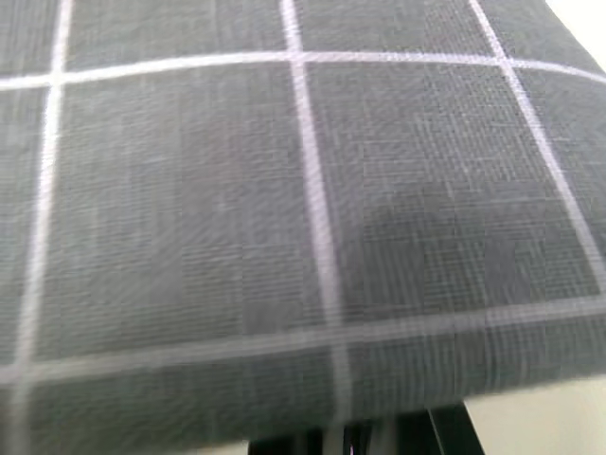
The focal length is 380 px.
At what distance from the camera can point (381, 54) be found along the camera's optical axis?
0.073m

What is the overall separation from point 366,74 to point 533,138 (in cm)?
3.4

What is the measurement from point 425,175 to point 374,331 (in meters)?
0.029

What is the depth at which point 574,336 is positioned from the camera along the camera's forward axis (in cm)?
6.5

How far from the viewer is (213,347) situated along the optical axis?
0.202ft

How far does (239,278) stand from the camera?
0.065 meters

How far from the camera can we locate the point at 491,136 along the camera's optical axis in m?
0.068

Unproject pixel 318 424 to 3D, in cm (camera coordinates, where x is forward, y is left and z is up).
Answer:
(6.5, -0.4, -3.4)

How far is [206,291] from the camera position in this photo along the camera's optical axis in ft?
0.211

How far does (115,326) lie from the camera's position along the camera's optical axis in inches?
2.44

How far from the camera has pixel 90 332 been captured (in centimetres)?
6.2

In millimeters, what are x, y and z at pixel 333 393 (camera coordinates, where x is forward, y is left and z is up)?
(63, -6, -28)

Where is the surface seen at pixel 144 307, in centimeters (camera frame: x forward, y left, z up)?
(6.3, 2.6, -1.4)

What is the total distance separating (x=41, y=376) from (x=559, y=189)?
95 mm

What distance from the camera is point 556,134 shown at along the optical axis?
7.1 cm
